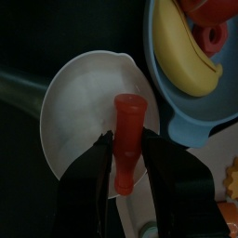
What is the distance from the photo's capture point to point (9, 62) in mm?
158

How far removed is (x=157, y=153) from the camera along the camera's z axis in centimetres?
9.6

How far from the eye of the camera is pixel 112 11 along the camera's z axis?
0.505 feet

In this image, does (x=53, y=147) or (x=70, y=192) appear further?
(x=53, y=147)

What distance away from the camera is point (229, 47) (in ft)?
0.518

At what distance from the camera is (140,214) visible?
0.686 feet

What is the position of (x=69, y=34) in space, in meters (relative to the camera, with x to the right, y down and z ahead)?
(-0.053, -0.068, 0.156)

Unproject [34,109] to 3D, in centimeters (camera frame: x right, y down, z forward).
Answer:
(-9.4, -0.9, 16.3)

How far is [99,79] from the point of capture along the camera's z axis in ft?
0.514

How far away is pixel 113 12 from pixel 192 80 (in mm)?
98

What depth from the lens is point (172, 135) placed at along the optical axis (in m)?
0.134

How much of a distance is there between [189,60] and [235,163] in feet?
0.461

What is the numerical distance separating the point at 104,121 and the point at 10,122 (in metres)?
0.112

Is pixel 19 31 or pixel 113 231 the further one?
pixel 113 231

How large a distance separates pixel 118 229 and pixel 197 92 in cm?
17.9

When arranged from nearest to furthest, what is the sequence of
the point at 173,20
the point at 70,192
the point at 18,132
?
the point at 70,192, the point at 173,20, the point at 18,132

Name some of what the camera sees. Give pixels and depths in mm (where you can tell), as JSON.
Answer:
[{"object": "ketchup", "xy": [127, 116]}, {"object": "banana", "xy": [191, 56], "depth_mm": 135}, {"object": "small round pan", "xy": [84, 108], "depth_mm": 166}]

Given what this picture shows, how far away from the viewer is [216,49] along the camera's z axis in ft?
0.489
